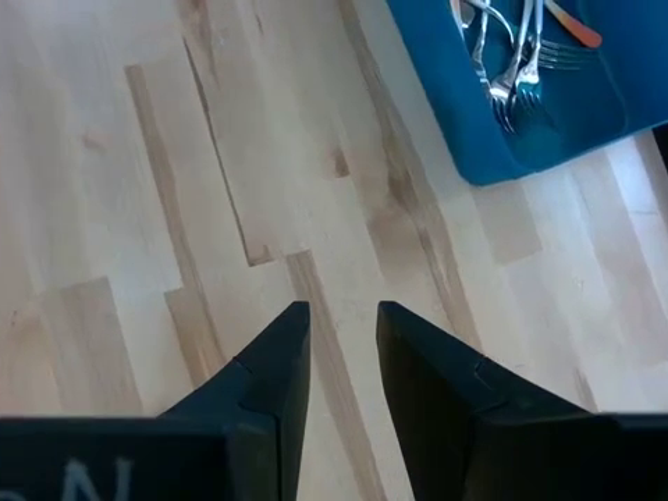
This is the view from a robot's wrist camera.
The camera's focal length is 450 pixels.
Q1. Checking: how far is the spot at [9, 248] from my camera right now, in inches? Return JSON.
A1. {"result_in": 10.6}

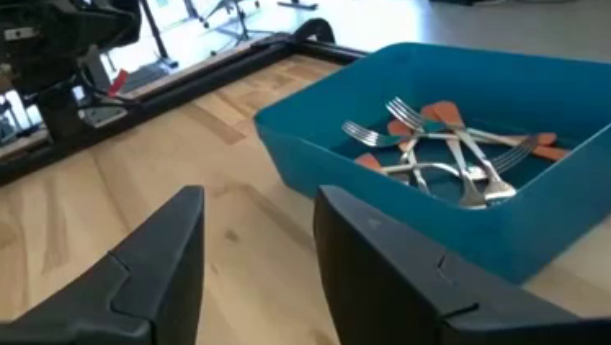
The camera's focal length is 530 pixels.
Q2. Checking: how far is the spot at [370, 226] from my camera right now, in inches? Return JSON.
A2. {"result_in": 3.6}

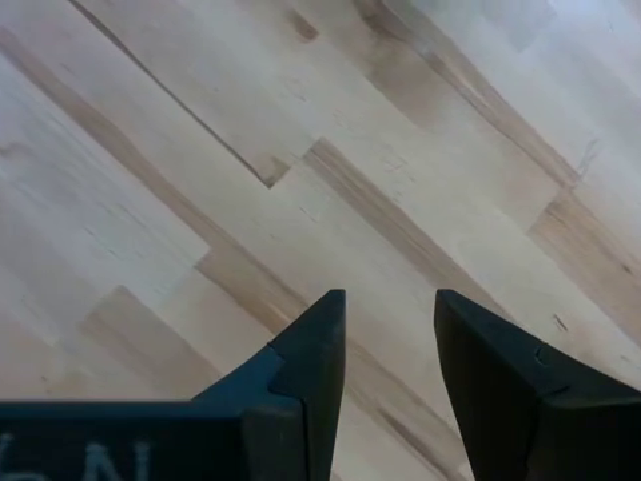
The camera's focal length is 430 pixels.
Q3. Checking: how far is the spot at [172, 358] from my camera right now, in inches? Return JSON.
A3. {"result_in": 9.1}

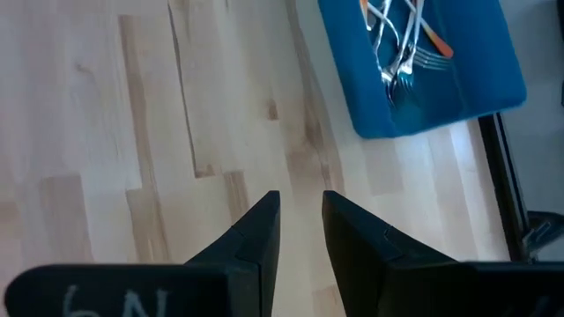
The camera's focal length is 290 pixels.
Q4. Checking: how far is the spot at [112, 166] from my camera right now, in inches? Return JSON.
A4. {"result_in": 9.3}

